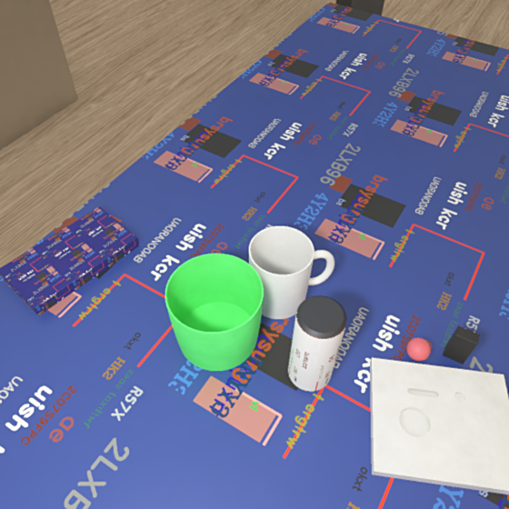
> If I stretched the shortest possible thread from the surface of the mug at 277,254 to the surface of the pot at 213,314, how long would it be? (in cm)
about 0.6 cm
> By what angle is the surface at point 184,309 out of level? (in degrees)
about 85°
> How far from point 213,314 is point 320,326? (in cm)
about 20.3 cm
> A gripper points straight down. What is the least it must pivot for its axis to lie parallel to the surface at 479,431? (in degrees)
about 90°
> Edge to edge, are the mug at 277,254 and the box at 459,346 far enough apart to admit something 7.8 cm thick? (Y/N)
Y
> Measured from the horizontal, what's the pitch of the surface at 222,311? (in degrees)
about 0°
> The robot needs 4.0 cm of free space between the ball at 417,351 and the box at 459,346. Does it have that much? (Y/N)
N
